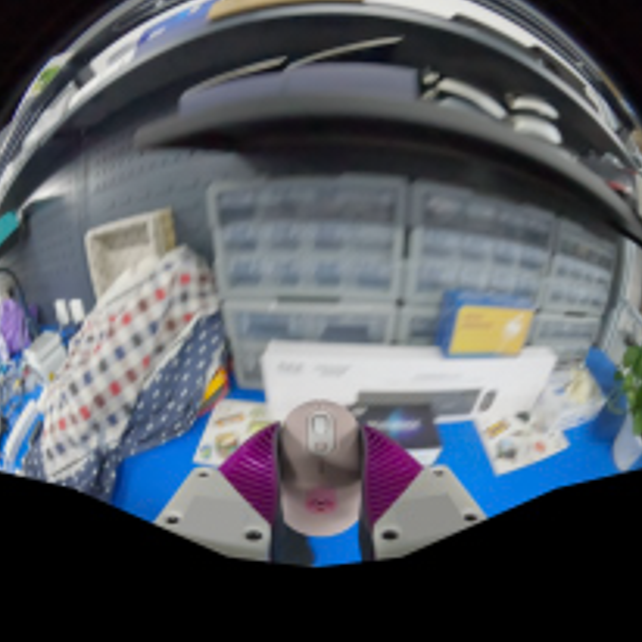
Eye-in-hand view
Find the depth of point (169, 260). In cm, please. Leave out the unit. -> 43.8
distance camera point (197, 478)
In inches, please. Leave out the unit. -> 3.4
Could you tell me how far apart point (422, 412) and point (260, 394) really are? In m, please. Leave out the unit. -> 0.308
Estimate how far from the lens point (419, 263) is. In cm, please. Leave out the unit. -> 37.9
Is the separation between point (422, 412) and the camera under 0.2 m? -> no
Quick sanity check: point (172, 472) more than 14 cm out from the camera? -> yes
